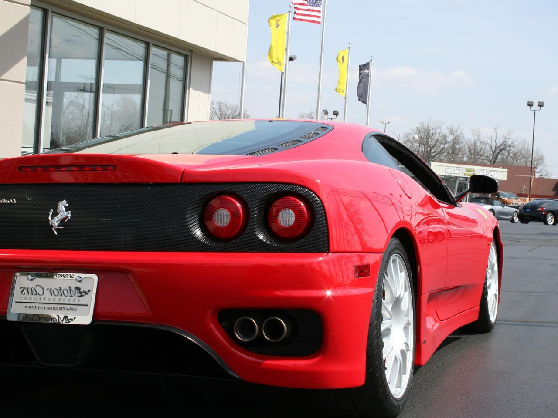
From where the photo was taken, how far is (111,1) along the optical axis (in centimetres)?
1091

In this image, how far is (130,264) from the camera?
90.8 inches

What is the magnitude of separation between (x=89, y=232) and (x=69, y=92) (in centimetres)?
929

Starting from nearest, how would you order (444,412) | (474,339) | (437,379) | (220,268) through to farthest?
(220,268)
(444,412)
(437,379)
(474,339)

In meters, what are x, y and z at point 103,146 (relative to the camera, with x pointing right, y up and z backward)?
(-0.84, 0.30, -3.29)

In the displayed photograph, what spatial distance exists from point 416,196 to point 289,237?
1147 mm

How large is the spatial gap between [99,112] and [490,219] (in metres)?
8.35

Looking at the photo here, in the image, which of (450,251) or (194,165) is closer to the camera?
(194,165)

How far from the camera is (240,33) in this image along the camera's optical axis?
46.8 feet

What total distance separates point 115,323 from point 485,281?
9.82ft

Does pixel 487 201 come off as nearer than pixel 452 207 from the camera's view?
No

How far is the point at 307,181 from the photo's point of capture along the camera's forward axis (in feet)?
7.73

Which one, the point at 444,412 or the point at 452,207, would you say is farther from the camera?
the point at 452,207

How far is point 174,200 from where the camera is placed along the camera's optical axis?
240cm

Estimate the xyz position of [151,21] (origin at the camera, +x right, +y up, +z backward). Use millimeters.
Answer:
(-2192, 3238, -11859)

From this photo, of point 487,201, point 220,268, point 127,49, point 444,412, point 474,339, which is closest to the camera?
point 220,268

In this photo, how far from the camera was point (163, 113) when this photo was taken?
13.5 meters

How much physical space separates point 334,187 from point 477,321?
2758 millimetres

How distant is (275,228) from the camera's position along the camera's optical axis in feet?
7.59

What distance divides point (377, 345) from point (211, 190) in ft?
2.72

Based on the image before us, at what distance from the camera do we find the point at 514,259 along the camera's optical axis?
38.1 feet

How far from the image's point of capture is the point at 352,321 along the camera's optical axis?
2.35 m

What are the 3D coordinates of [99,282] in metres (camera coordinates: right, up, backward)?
(-0.61, -0.25, -2.35)
